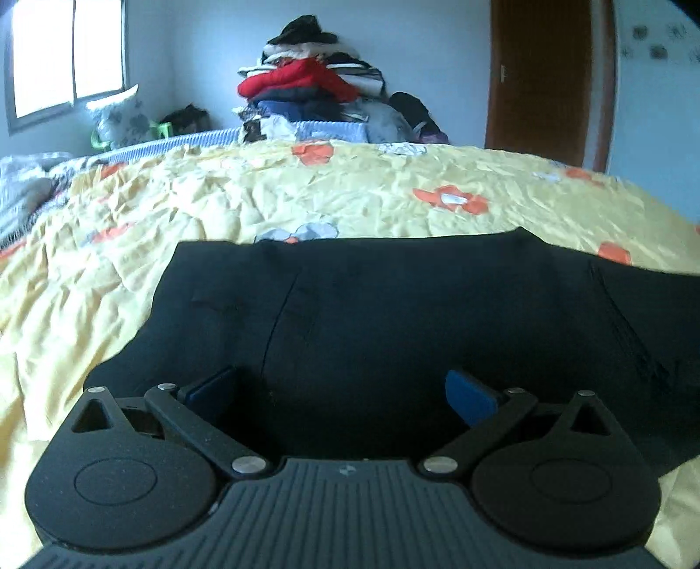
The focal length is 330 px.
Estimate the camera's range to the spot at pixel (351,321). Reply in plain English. The depth is 0.166 m.
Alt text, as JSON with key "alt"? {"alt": "Gripper over a black garment on a yellow floral bedspread, with a pile of clothes behind"}
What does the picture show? A black gripper reaches toward a dark piece of clothing on a yellow flowered bedspread, in a room with a window, a brown door and a stack of clothes.
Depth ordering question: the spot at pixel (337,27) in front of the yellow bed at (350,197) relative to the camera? no
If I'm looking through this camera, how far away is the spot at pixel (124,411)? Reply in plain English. Looks like 0.073 m.
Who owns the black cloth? Can't tell from the photo.
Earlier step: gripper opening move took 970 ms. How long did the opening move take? The opening move took 970 ms.
